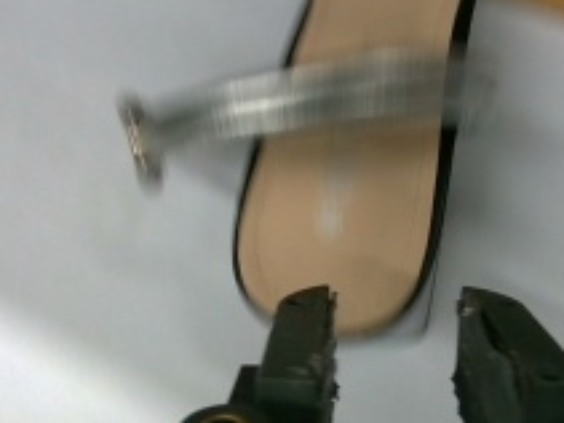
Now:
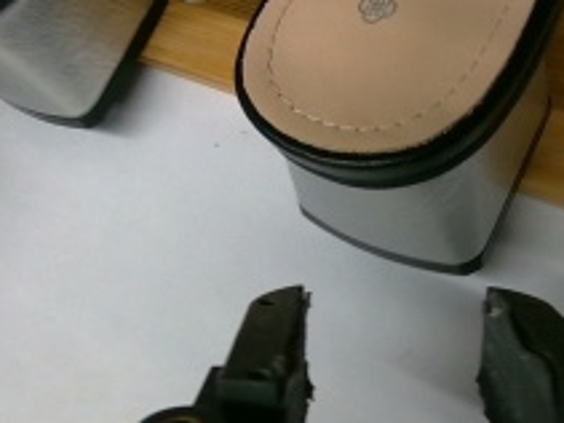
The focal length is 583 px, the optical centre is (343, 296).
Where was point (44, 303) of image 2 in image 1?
[19, 54]
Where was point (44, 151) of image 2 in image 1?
out of view
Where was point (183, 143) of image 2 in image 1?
out of view
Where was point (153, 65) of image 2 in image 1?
out of view
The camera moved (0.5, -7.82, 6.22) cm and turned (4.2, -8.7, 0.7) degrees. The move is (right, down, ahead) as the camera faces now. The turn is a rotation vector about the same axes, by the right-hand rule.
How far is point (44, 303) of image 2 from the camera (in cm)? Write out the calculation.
Match in image 1: (19, 54)
Lens distortion: small
With the camera's turn undone = (19, 54) rotated by (-4.2, 8.7, -0.7) degrees = (131, 120)
Disparity in y = 120 - 303 = -183 px
Pixels from centre = 120 - 296 = -176 px
Depth = (focal length * move down - pixels from centre * move ahead) / disparity = (583 * (-7.82) - (-176) * 6.22) / (-183) = (-4559.06 - (-1094.72)) / (-183) = -3464.34 / (-183) = 18.9 cm
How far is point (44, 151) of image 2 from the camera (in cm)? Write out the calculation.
Match in image 1: out of view, so can't triangulate
Estimated depth: about 20.0 cm
